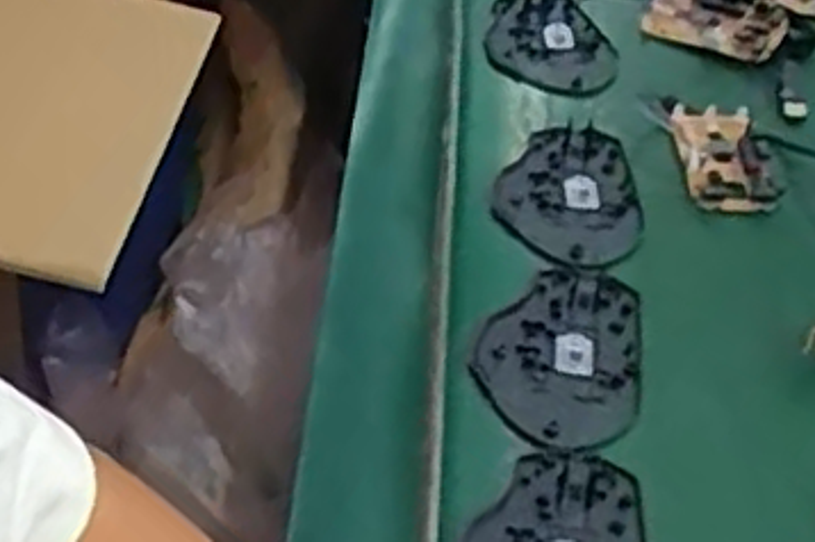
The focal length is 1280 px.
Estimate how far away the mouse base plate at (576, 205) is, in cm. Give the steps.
Edges: (489, 206), (641, 206)
Actual size ≈ 8.1 cm
Apparent size = 641 - 489 = 152 px
Distance from the camera = focal length * actual size / apparent size = 1280 * 8.1 / 152 = 68.2 cm
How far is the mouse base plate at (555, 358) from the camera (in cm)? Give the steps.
Edges: (556, 268), (558, 450)
Actual size ≈ 8.3 cm
Apparent size = sqrt((558 - 556)^2 + (450 - 268)^2) = 182 px
Distance from the camera = focal length * actual size / apparent size = 1280 * 8.3 / 182 = 58.4 cm
